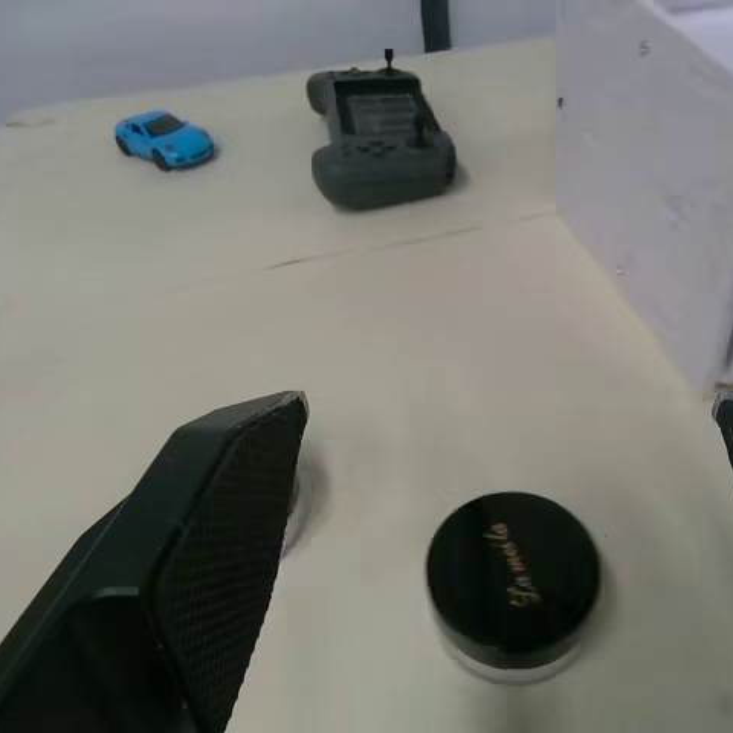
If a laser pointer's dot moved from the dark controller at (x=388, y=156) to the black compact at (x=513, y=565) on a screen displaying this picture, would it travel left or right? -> right
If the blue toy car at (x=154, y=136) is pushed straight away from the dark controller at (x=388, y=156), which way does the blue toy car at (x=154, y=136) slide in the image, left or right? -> left
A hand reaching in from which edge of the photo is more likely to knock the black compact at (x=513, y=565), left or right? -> right
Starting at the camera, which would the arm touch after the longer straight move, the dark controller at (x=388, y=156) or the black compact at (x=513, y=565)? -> the dark controller
